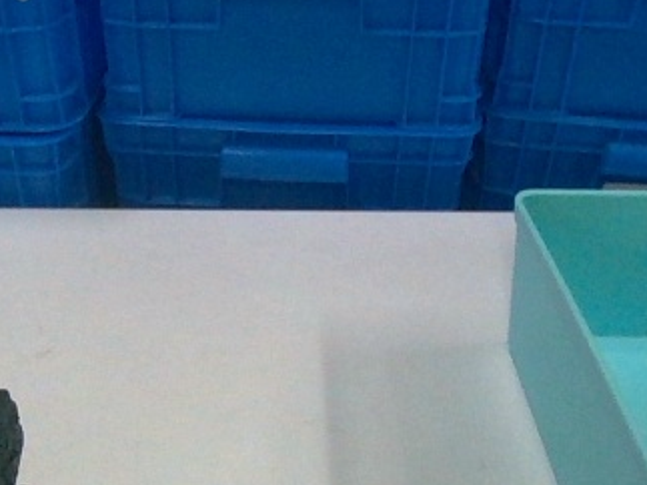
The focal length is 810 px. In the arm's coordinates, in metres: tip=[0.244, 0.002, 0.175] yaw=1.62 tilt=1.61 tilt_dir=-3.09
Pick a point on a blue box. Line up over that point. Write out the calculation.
Blue box: at (569, 319)
Where the gripper would land: below the image
Offset right in the image: about 0.118 m
Offset up in the image: about 0.217 m
Image right, in the arm's axes = (cos(yaw), sin(yaw)) = (cos(1.62), sin(1.62)) = (-0.049, 0.999)
Image up, in the arm's axes = (-sin(yaw), cos(yaw)) = (-0.999, -0.049)
Move = offset right * image right + offset up * image up = 0.118 * (-0.049, 0.999) + 0.217 * (-0.999, -0.049) = (-0.223, 0.107) m
Target = tip + move = (0.244, 0.002) + (-0.223, 0.107) = (0.021, 0.109) m
Distance to move = sqrt((-0.223)^2 + 0.107^2) = 0.247 m
Lined up to begin with (within 0.02 m)? 0.247 >= 0.02, so no
